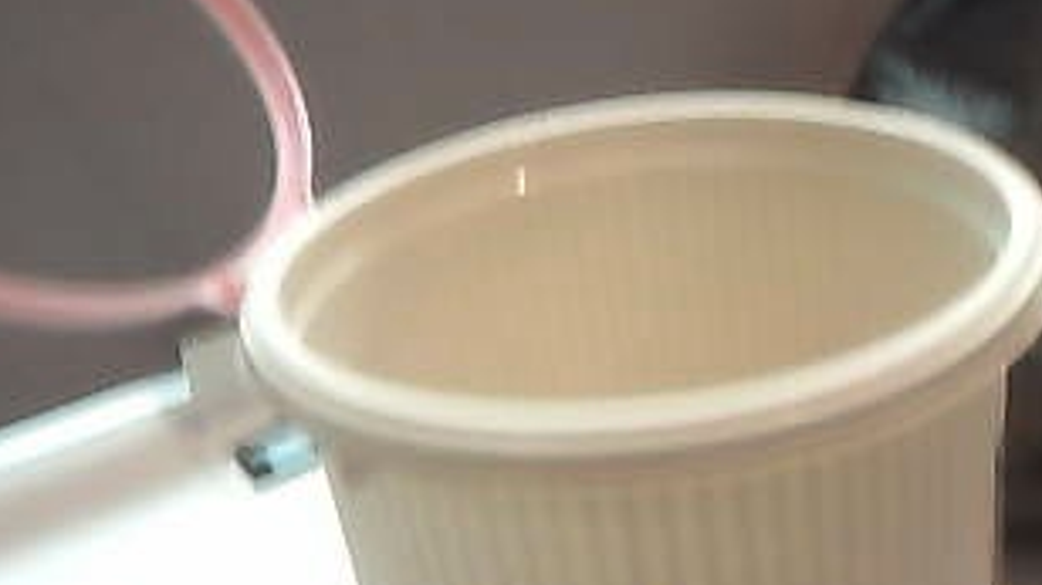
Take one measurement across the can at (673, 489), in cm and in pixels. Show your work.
Physical span ≈ 19.2 cm
Opposite edges: (327, 451), (996, 526)
Span in the image = √((996 - 327)² + (526 - 451)²) = 673 px
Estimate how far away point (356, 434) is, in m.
0.407
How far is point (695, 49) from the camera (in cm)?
112.4
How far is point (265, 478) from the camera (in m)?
0.885
